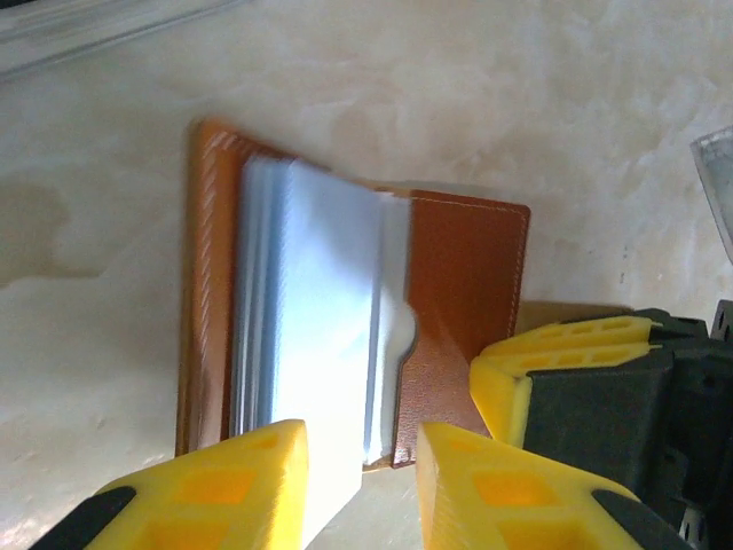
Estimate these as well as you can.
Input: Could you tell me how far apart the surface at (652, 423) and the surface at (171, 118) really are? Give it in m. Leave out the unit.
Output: 0.157
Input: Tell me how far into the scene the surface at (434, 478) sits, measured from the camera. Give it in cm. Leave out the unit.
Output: 7.5
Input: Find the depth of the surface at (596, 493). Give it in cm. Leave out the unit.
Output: 6.2
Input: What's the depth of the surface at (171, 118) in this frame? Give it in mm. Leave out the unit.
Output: 124
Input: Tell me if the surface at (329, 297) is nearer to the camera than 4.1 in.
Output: no
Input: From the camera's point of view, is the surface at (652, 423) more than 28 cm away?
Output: no
